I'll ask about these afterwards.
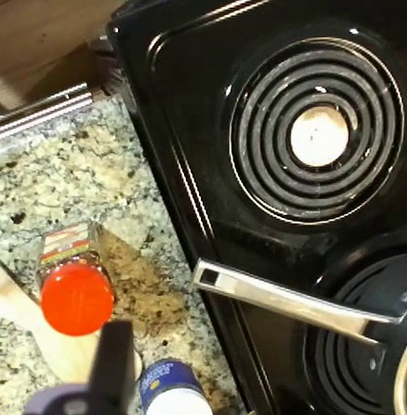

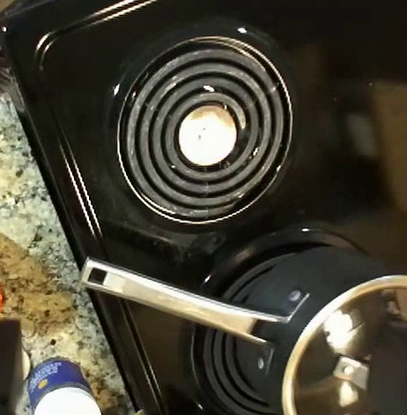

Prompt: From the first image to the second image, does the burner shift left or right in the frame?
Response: left

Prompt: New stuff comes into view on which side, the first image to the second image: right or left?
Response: right

